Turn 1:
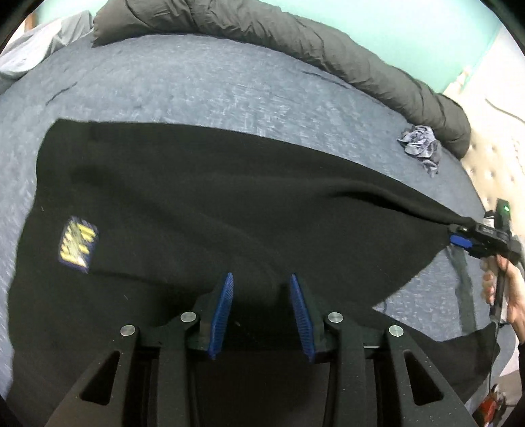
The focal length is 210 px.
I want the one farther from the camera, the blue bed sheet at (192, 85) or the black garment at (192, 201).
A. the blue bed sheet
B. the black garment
A
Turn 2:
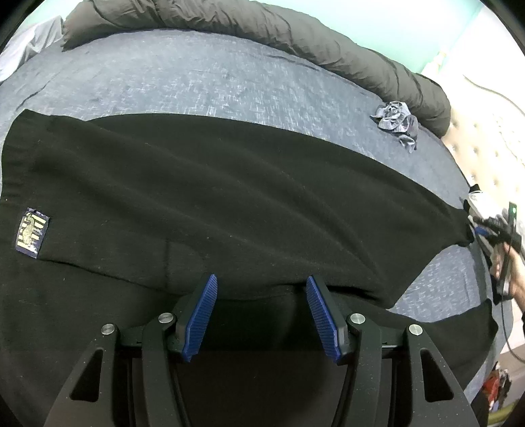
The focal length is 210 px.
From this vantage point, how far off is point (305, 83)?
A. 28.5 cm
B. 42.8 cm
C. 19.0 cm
B
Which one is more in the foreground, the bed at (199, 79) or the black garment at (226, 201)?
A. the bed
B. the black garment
B
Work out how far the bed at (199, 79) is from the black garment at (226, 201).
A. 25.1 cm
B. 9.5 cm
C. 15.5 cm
A
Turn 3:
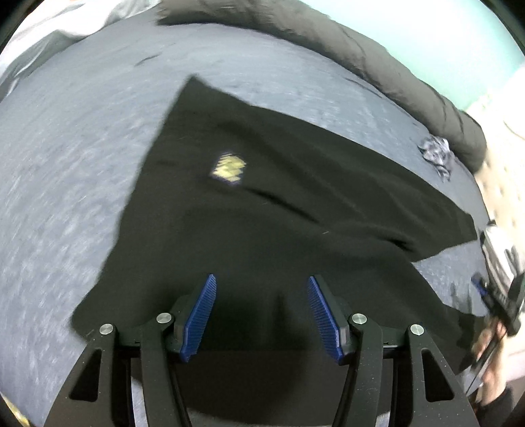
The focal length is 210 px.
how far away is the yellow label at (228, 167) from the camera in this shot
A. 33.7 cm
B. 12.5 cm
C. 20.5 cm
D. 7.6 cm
C
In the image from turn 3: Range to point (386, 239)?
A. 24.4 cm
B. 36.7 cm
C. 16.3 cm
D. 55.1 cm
A
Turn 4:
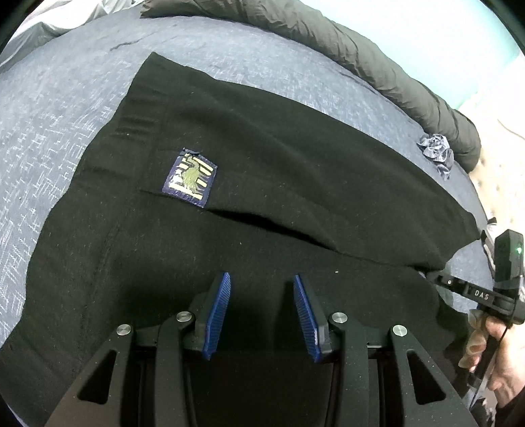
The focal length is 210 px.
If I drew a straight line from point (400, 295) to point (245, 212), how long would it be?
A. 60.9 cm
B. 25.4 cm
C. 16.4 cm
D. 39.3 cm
C
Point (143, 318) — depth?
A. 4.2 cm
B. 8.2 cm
B
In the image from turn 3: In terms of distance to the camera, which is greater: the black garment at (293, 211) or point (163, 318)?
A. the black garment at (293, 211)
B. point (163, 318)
A
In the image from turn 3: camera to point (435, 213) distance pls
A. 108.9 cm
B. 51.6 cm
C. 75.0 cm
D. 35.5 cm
D
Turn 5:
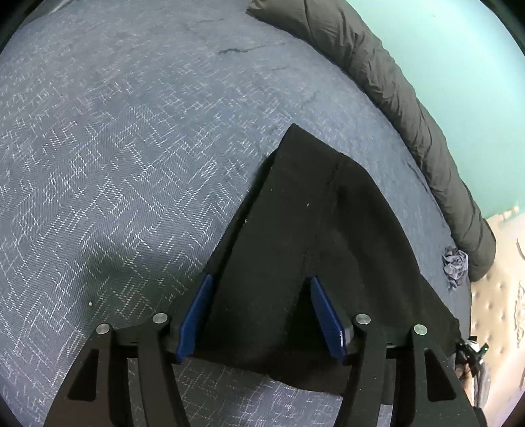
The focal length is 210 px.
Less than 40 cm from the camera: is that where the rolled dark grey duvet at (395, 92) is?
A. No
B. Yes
A
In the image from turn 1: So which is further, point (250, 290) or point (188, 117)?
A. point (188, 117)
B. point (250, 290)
A
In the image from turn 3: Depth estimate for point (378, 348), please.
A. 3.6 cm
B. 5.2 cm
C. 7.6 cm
B
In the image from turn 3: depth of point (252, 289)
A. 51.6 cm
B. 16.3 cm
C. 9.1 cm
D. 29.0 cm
B
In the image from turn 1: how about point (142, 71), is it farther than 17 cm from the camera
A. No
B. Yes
B
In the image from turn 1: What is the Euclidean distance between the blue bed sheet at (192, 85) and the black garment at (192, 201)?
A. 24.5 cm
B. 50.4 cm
A
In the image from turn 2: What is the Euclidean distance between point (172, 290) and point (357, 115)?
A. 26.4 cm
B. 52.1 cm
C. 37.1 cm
B
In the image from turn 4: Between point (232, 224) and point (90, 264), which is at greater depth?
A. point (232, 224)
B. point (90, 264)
A
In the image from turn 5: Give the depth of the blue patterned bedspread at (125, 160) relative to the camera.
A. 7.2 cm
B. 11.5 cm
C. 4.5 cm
B
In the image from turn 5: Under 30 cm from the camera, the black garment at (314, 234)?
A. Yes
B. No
A
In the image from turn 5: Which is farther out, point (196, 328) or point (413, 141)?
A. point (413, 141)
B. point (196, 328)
A
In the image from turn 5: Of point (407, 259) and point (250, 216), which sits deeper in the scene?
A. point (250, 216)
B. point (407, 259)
B
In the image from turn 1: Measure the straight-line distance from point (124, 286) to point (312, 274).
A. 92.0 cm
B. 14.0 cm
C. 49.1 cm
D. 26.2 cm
B
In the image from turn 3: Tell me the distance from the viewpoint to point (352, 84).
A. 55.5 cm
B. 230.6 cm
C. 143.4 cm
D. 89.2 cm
A
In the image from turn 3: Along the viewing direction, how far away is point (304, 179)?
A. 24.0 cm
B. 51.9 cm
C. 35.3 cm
A
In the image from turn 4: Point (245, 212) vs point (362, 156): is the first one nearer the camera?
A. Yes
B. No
A
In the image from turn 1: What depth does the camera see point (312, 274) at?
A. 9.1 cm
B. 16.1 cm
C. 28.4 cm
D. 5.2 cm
B
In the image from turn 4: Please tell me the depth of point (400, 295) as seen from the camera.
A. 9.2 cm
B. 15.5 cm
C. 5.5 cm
B
